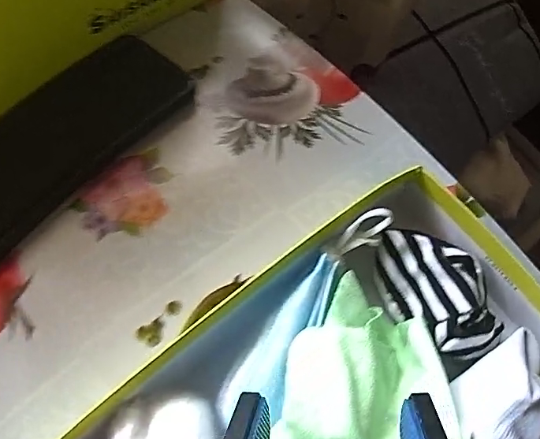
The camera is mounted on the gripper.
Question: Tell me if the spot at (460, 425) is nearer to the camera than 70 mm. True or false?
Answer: False

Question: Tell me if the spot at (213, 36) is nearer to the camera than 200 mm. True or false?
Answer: False

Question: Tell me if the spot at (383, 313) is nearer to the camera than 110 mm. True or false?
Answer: False

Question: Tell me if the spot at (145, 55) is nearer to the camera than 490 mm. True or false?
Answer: True

